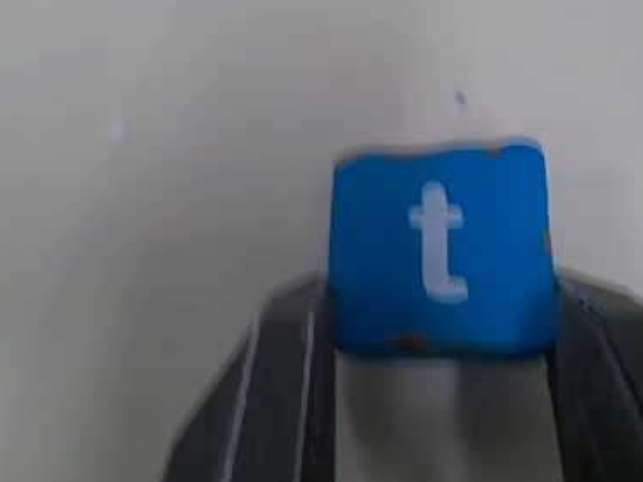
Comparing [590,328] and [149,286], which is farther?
[149,286]

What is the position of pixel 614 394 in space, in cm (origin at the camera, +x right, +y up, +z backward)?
(3.0, -1.6, -6.9)

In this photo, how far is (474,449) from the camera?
0.093 m

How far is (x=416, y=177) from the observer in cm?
10.3

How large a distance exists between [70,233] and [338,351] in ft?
0.169

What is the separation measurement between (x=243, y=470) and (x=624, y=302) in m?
0.049

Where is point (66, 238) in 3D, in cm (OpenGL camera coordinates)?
(-4.3, 0.0, -11.5)

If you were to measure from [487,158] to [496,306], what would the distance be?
2.3 centimetres

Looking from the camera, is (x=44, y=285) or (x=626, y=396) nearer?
(x=626, y=396)

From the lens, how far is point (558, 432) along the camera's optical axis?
8.8cm

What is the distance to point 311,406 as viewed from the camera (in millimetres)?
70

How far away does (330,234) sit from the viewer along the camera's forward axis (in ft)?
0.338

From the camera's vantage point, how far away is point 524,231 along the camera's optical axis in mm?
97

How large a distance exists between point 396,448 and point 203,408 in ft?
0.113

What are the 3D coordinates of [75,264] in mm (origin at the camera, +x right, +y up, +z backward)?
(-41, -4, -113)

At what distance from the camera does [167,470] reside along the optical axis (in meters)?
0.065

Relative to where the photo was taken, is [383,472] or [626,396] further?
[383,472]

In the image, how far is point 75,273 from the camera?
0.368 ft

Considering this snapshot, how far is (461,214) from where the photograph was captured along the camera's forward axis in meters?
0.099

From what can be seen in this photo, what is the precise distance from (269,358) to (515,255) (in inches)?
1.58

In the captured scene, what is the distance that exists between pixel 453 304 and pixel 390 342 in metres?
0.010
